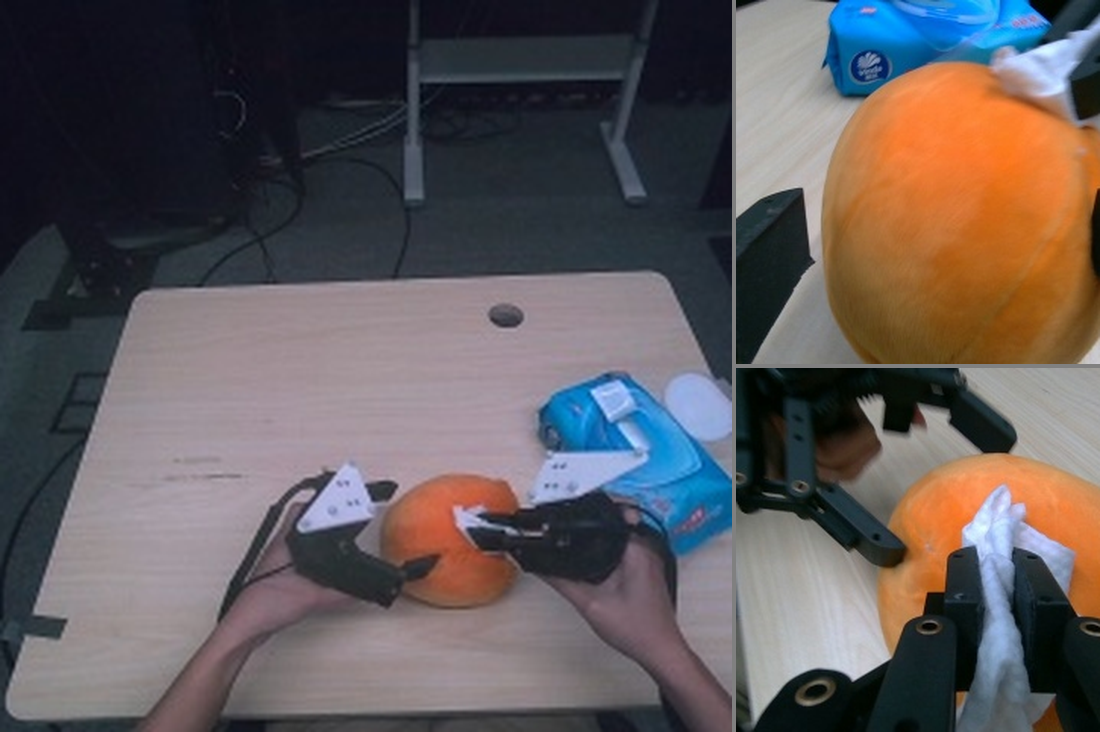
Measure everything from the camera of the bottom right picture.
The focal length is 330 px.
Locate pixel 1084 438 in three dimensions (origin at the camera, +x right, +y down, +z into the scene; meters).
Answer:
(0.154, -0.104, 0.289)

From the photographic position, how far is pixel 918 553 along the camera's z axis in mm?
118

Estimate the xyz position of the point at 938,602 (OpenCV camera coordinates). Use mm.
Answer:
(6, 14, 86)

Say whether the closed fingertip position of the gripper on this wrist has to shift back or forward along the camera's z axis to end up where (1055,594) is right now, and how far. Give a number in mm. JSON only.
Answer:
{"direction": "back", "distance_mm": 39}

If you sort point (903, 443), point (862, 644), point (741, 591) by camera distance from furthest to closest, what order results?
point (903, 443) → point (741, 591) → point (862, 644)

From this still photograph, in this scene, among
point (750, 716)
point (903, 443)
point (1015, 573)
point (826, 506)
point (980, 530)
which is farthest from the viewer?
point (903, 443)

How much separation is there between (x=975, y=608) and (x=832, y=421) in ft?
0.473

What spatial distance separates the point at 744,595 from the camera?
250mm

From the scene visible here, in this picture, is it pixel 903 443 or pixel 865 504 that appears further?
pixel 903 443

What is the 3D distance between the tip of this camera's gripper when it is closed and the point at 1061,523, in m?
0.034

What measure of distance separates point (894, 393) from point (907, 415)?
0.015 meters

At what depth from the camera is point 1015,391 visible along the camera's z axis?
357mm

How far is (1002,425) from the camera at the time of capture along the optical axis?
0.172 m

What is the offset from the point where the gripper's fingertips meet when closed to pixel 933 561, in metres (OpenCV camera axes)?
(-0.017, -0.003, 0.003)

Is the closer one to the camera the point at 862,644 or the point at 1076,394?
the point at 862,644

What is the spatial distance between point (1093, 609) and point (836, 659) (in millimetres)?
156

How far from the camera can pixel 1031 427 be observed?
0.312 m

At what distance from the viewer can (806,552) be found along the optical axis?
0.265m

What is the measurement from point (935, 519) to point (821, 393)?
9.5cm

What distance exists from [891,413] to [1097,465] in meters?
0.184

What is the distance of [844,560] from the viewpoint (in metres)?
0.254

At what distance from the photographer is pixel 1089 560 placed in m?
0.106

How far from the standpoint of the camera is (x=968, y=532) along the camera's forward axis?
0.112 m

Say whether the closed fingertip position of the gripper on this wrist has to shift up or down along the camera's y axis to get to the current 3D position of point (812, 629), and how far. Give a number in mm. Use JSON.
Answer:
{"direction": "down", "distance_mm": 45}

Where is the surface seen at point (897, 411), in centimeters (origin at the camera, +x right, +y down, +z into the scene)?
(-1.1, -7.7, 18.6)

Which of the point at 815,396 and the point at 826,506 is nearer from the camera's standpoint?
the point at 826,506
